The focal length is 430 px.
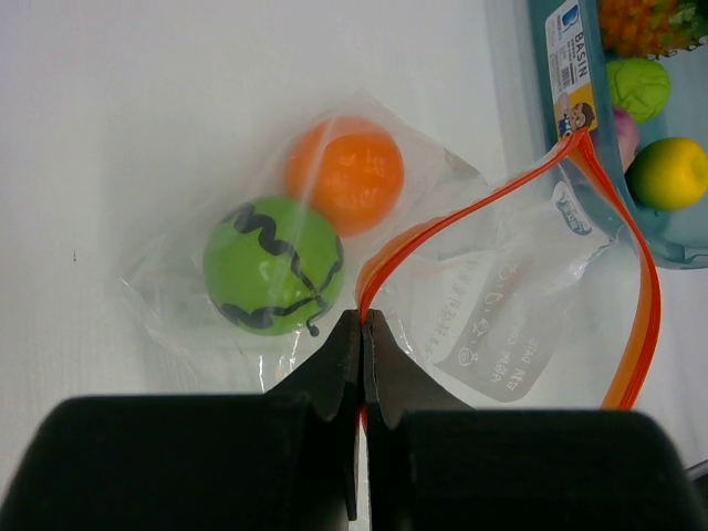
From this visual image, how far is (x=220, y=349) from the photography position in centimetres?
28.3

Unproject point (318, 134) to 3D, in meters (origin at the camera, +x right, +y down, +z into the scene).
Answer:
(-0.028, -0.089, 0.291)

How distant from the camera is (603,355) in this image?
0.421 meters

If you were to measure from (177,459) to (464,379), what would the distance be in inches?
13.37

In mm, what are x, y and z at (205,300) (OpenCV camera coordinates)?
(-101, 22, 282)

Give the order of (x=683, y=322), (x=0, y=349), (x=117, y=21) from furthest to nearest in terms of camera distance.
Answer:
(x=683, y=322) > (x=117, y=21) > (x=0, y=349)

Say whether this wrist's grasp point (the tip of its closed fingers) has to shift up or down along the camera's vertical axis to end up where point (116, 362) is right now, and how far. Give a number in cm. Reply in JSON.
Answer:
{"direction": "down", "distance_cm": 3.9}

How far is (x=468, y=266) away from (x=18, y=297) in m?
0.312

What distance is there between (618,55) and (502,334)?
0.329 meters

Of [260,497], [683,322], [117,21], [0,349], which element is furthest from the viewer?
[683,322]

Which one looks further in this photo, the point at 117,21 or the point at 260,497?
the point at 117,21

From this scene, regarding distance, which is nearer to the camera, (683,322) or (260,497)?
(260,497)

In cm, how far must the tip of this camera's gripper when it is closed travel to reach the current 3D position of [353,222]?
15.4

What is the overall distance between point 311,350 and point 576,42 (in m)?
0.344

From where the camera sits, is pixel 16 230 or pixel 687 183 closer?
pixel 16 230

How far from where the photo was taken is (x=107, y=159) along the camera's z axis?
0.886ft

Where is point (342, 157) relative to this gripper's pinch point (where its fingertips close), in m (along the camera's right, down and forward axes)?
(-0.012, -0.090, 0.131)

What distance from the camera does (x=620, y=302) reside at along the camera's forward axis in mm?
441

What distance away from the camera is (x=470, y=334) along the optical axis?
355 mm

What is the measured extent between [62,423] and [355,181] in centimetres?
26.0

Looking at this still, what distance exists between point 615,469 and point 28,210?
30.9cm

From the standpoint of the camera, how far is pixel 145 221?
274mm

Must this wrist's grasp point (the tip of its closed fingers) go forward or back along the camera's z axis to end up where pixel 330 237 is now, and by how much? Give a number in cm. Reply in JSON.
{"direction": "forward", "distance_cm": 12.9}

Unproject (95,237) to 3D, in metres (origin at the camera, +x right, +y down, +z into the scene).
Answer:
(-0.161, -0.018, 0.262)

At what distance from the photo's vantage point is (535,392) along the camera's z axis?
14.95 inches

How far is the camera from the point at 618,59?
452mm

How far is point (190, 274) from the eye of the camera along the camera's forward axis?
0.922 ft
